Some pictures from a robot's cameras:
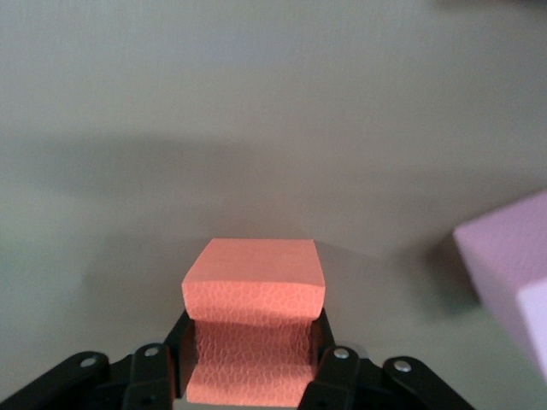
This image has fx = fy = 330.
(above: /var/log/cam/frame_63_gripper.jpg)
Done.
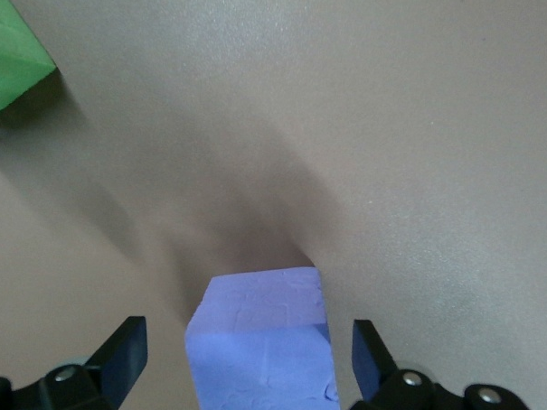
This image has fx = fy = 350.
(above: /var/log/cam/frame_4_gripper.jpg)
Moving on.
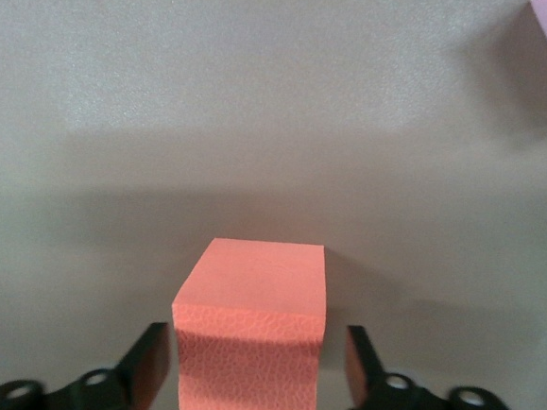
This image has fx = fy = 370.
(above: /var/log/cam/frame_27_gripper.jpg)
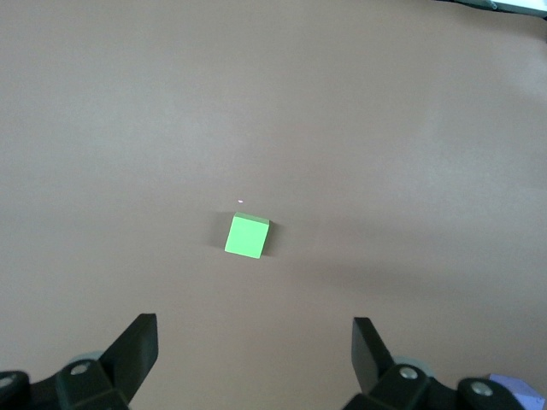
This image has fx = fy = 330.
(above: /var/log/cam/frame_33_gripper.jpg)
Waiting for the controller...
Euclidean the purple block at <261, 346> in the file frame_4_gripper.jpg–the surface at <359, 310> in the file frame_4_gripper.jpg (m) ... 0.081
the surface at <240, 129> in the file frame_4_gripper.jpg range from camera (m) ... 0.182
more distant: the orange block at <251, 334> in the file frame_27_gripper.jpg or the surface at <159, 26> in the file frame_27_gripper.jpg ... surface at <159, 26> in the file frame_27_gripper.jpg
